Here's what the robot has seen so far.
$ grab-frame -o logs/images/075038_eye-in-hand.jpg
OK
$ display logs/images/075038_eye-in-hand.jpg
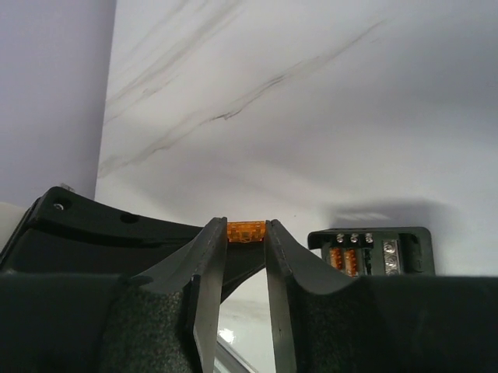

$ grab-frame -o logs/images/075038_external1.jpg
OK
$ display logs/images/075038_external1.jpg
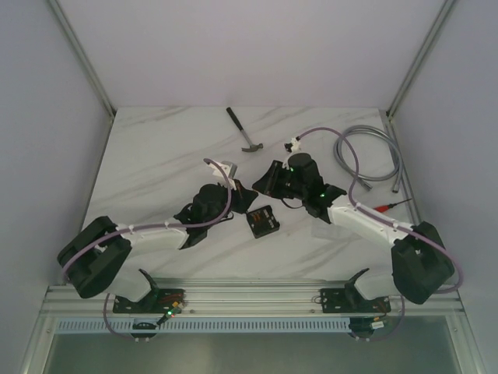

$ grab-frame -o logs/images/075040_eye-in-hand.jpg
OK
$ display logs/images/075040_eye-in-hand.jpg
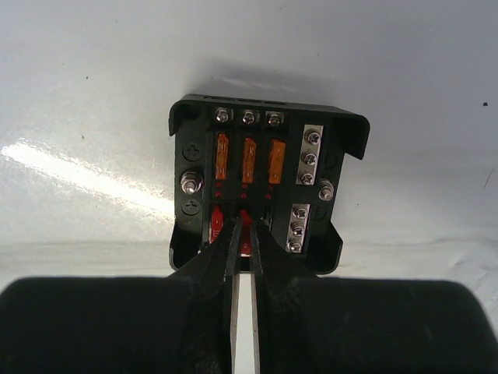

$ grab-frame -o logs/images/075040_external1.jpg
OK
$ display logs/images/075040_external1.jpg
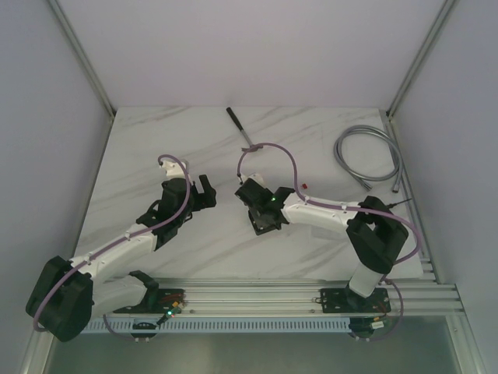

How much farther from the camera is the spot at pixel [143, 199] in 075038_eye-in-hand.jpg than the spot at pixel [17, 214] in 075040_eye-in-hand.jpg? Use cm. 36 centimeters.
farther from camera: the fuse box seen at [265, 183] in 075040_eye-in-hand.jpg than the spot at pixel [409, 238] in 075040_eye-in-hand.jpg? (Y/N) N.
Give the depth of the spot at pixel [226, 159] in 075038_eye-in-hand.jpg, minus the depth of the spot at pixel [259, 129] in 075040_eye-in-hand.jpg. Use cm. 24 centimeters.
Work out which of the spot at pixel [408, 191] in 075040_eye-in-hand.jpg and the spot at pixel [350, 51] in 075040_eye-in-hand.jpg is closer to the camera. The spot at pixel [350, 51] in 075040_eye-in-hand.jpg.
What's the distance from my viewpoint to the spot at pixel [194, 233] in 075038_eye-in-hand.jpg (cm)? 16 centimeters.
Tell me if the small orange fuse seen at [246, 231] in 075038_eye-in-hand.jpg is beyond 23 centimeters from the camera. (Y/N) N.
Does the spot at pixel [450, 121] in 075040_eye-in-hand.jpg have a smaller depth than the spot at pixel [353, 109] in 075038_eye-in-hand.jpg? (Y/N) Y.
